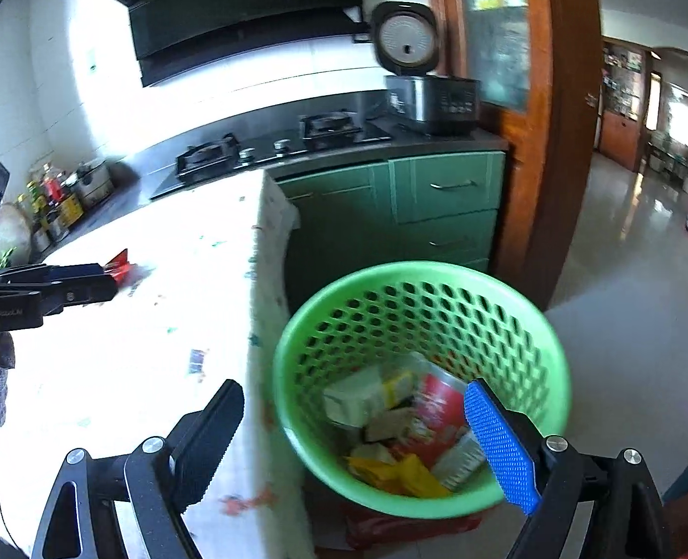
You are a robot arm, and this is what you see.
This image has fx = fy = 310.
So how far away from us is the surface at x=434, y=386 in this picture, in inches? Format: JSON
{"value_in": 11.7}
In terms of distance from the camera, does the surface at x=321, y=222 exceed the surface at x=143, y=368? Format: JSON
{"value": true}
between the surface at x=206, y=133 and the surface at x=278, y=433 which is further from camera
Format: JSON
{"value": "surface at x=206, y=133"}
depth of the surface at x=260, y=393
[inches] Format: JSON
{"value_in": 9.1}
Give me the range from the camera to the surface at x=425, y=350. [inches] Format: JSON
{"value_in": 16.1}
